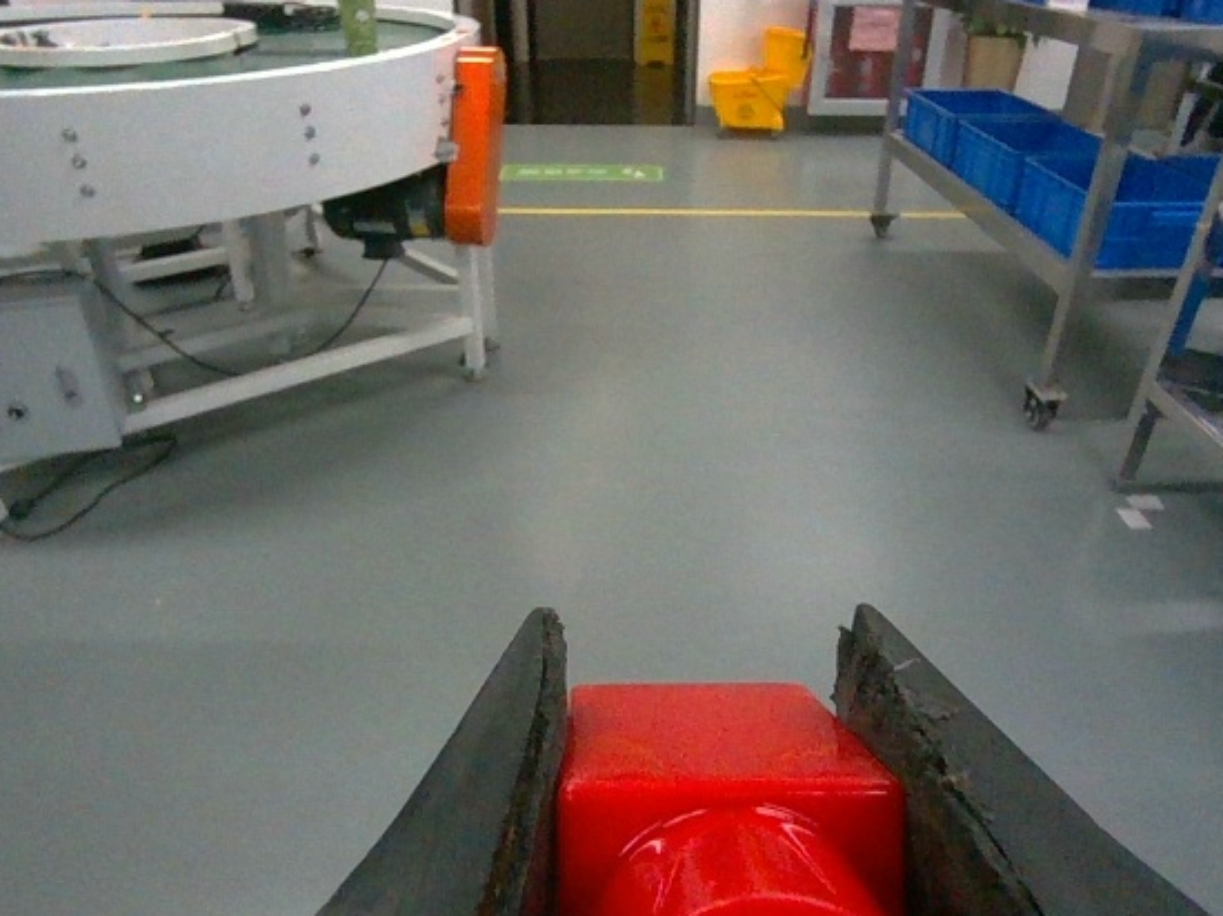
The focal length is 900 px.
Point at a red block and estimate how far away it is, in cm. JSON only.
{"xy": [732, 825], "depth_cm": 7.6}
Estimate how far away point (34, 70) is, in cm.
189.8
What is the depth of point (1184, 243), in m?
2.000
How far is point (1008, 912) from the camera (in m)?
0.063
